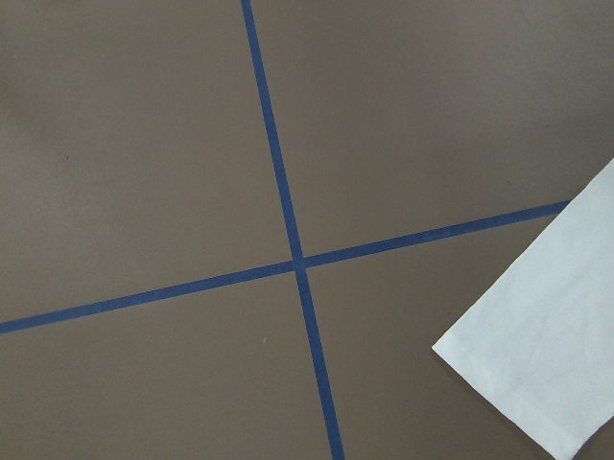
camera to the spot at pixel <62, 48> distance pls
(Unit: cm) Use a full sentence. The estimated depth of the spot at pixel <62, 48> from the camera is 49.4 cm.
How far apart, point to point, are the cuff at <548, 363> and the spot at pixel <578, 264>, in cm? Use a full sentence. The Euclidean distance from the cuff at <548, 363> to the spot at pixel <578, 264> measures 9.0 cm.
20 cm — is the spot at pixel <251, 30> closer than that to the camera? Nope.
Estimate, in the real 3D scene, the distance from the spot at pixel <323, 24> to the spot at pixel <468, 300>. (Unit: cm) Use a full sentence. Going straight from the spot at pixel <323, 24> to the spot at pixel <468, 300> covers 31.8 cm.
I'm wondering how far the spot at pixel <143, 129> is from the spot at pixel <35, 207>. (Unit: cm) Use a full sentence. The direct distance between the spot at pixel <35, 207> and the spot at pixel <143, 129> works out to 13.2 cm.
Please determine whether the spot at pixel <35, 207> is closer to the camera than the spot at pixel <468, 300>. Nope.
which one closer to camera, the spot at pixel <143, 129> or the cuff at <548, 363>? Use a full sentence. The nearer to the camera, of the spot at pixel <143, 129> and the cuff at <548, 363>, is the cuff at <548, 363>.
